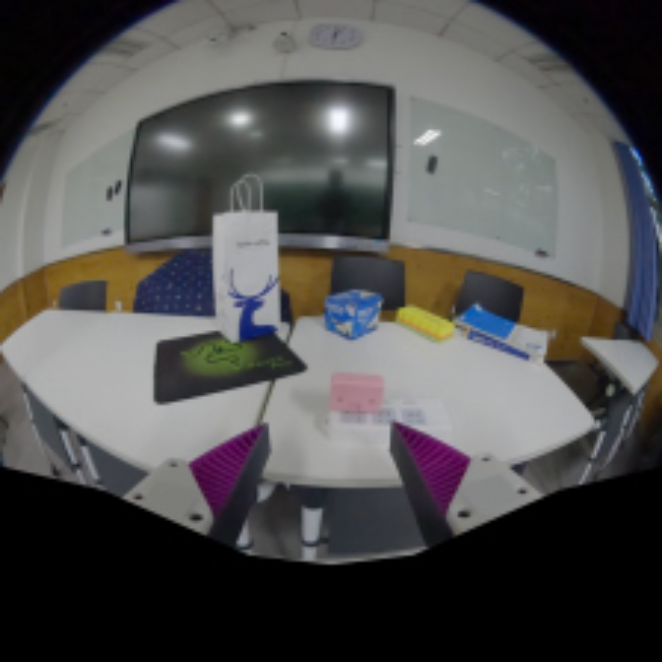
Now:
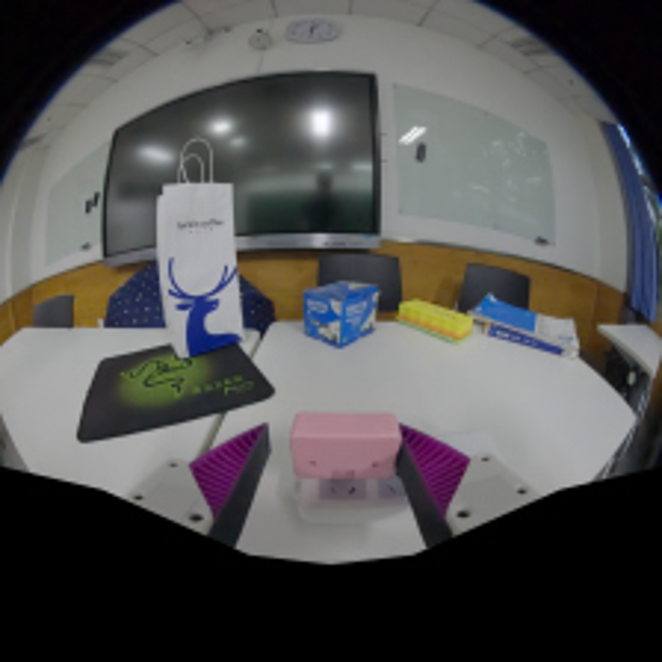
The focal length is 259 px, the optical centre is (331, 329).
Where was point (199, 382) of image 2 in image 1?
[252, 360]
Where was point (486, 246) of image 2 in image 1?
[486, 255]
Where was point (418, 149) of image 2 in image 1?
[430, 161]
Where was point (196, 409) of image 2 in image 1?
[253, 378]
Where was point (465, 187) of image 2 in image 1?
[471, 199]
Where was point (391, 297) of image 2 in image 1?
[395, 297]
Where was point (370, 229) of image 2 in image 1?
[380, 234]
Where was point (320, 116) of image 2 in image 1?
[339, 125]
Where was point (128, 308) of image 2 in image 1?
[159, 295]
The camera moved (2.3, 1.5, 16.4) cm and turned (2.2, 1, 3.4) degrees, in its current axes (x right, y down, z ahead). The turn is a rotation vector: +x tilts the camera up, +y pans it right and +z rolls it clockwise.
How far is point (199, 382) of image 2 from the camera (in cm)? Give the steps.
Same point in image 1: (252, 360)
Lens distortion: too large to triangulate
Estimated depth ≈ 32.6 cm
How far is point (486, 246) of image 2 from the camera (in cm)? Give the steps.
Same point in image 1: (486, 255)
Lens distortion: too large to triangulate
Estimated depth ≈ 147.1 cm
